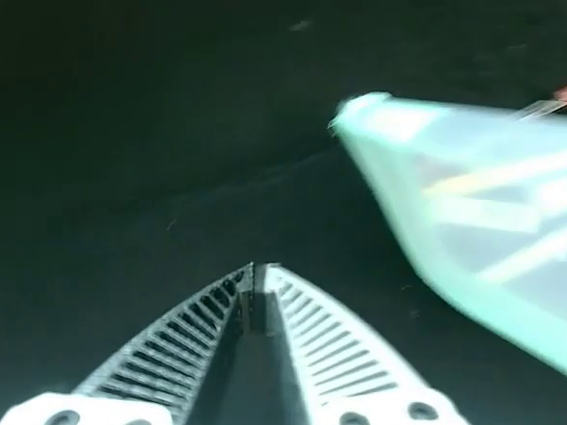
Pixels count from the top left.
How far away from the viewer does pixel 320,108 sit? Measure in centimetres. 30.4 centimetres from the camera.
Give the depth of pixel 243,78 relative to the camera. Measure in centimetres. Estimated at 32.3 centimetres.
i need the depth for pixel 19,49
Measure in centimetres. It's 38.4 centimetres away.
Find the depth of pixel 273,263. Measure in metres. Somewhere near 0.298 metres.
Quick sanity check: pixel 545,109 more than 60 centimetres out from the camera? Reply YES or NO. NO
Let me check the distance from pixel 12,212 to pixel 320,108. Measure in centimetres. It's about 26.5 centimetres.
